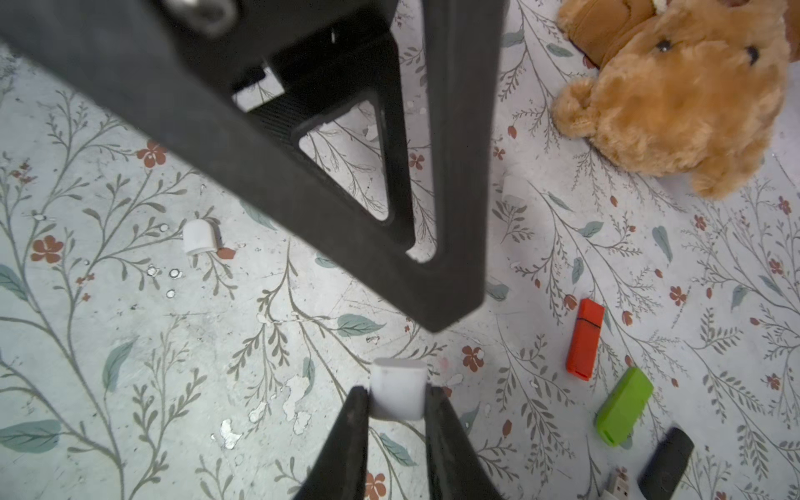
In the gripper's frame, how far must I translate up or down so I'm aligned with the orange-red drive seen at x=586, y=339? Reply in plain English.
The up/down offset of the orange-red drive seen at x=586, y=339 from the tool axis, in the gripper frame, is 66 millimetres down.
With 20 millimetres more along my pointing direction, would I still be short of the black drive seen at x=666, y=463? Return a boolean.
True
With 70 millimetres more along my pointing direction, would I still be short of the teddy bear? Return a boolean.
True
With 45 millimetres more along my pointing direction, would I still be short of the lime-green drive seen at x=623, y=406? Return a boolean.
True
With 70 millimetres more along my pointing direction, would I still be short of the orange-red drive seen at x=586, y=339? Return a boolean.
True
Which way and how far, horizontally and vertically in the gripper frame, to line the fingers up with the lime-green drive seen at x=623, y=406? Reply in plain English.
In the end effector's frame, pointing the fingers straight at the lime-green drive seen at x=623, y=406 calls for a shift of 165 millimetres right and 102 millimetres down.
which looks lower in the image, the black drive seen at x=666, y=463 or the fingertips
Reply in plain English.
The black drive seen at x=666, y=463 is lower in the image.
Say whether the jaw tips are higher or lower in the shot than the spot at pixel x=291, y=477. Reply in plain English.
In the shot, the jaw tips appear higher than the spot at pixel x=291, y=477.
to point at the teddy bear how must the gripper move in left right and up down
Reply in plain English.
Just 191 millimetres right and 93 millimetres up.
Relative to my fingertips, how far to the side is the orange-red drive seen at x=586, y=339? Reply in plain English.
About 142 millimetres right.
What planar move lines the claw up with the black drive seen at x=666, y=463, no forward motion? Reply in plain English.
194 millimetres right and 134 millimetres down to line up with the black drive seen at x=666, y=463.
